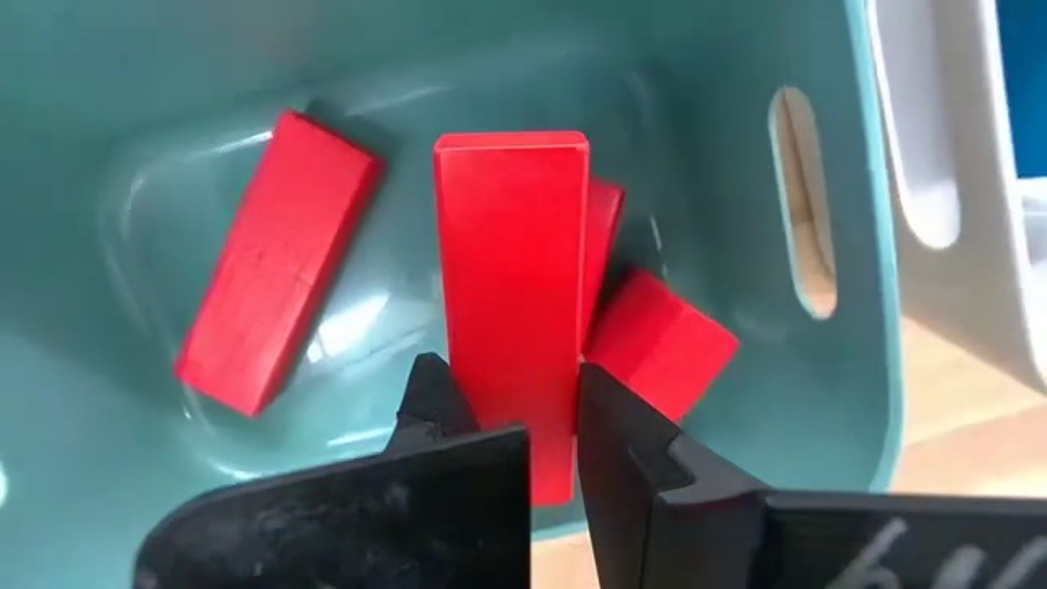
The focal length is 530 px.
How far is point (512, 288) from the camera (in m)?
0.090
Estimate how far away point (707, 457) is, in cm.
7.0
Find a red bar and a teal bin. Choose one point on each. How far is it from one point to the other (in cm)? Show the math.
Red bar: pixel (303, 205), depth ≈ 14.9 cm
Teal bin: pixel (151, 84), depth ≈ 12.9 cm
Difference across the image ≈ 4.0 cm
Depth difference = 14.9 - 12.9 = 2.0 cm
Distance = sqrt(difference across the image^2 + depth difference^2) = sqrt(4.0^2 + 2.0^2) = 4.5 cm
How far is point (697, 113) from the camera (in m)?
0.143
